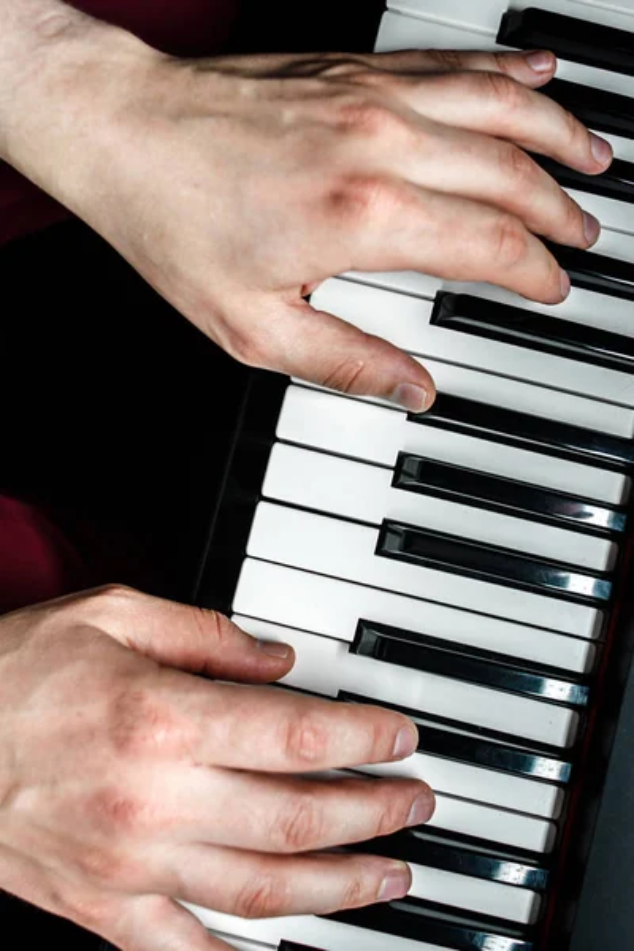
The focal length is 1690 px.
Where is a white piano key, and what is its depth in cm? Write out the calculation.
Position in the image: (398, 612)
Edges: (236, 587), (595, 656)
Span in the image = √((595 - 236)² + (656 - 587)²) = 366 px
Actual span ≈ 14.2 cm
Distance from the camera = focal length · actual span / span in the image = 1690 · 14.2 / 366 = 65.6 cm
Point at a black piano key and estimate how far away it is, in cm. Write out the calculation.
Position in the image: (488, 563)
Edges: (379, 536), (611, 593)
Span in the image = √((611 - 379)² + (593 - 536)²) = 239 px
Actual span ≈ 9.3 cm
Distance from the camera = focal length · actual span / span in the image = 1690 · 9.3 / 239 = 65.8 cm
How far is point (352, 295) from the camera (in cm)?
66.3
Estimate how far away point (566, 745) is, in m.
0.663
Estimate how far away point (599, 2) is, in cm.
67.5
